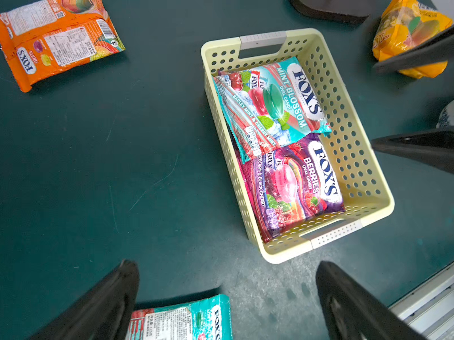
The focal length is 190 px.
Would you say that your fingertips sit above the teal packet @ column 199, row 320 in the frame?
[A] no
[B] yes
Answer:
[B]
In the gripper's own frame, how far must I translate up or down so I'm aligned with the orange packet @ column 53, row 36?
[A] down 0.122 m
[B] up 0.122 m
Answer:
[B]
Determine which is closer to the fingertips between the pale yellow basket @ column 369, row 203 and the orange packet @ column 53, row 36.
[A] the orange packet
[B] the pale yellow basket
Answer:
[B]
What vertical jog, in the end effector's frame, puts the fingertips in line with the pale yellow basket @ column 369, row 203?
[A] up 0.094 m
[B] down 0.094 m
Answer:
[B]
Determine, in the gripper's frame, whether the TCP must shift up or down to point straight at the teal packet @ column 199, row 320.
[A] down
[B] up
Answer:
[A]
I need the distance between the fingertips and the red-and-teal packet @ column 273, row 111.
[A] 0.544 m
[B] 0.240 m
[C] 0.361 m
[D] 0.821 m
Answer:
[B]
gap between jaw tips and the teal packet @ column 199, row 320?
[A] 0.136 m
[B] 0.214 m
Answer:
[B]
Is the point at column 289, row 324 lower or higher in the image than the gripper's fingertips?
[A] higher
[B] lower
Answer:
[B]
